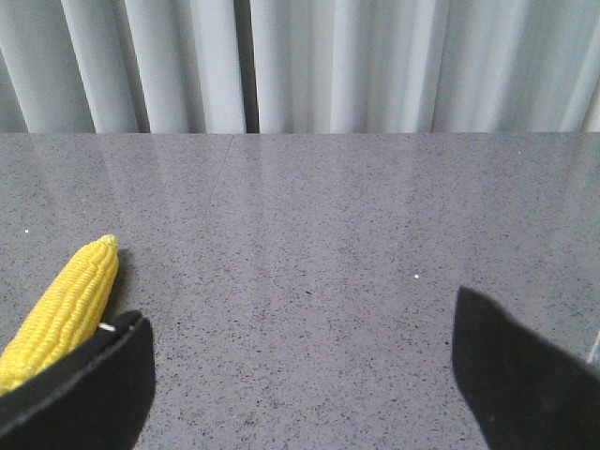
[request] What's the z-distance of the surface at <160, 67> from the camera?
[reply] The depth is 68.8 centimeters.
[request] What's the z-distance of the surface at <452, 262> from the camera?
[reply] The depth is 45.9 centimeters.
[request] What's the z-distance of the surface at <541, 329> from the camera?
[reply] The depth is 38.7 centimeters.
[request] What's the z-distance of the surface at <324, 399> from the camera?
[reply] The depth is 33.5 centimeters.
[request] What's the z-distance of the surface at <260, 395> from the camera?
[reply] The depth is 33.9 centimeters.
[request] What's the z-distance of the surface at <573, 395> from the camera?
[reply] The depth is 7.3 centimeters.
